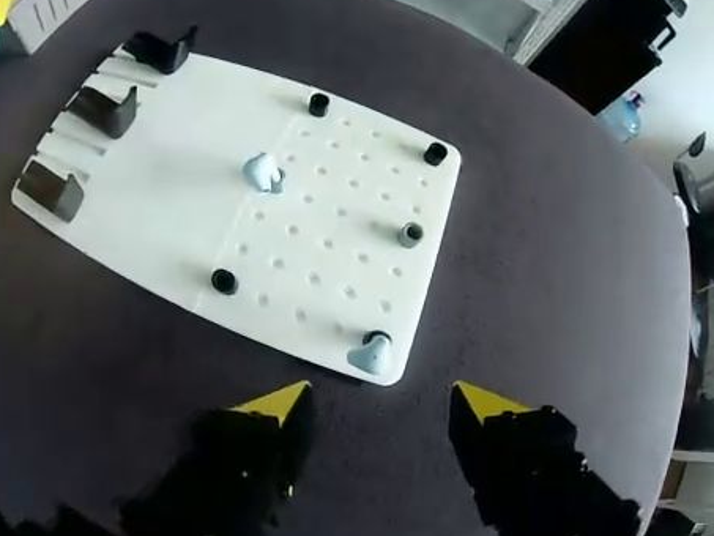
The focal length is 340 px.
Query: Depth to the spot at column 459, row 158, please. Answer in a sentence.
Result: From the viewpoint of this photo, the spot at column 459, row 158 is 21.2 centimeters away.
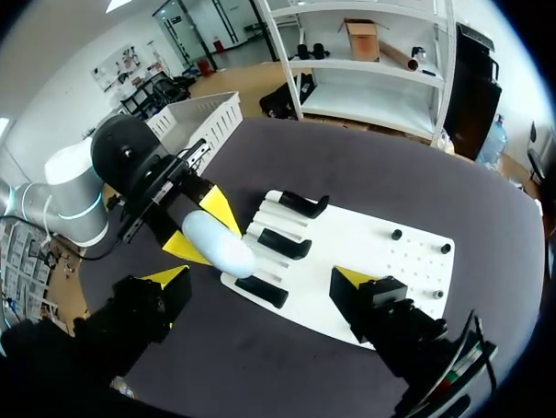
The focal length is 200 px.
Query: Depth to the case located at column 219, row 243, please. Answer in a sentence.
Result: From the viewpoint of this photo, the case located at column 219, row 243 is 10.4 centimeters away.
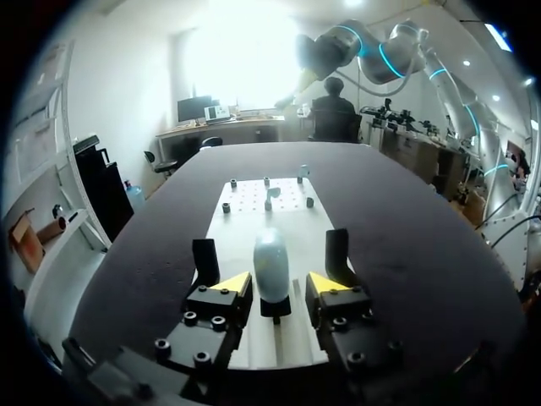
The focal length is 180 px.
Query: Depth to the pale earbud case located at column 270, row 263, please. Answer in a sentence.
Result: From the viewpoint of this photo, the pale earbud case located at column 270, row 263 is 10.5 centimeters away.
